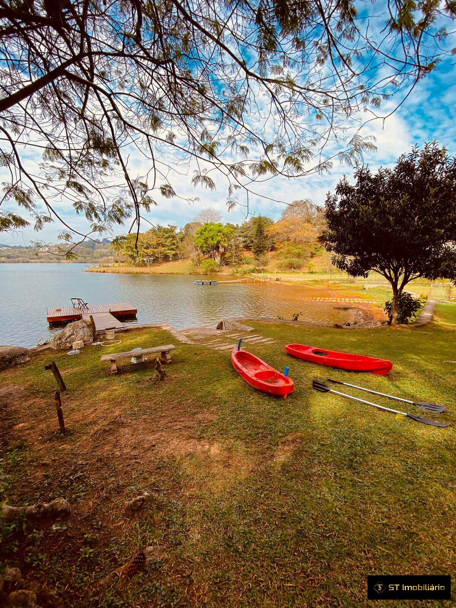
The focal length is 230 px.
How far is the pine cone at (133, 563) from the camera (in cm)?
194.3
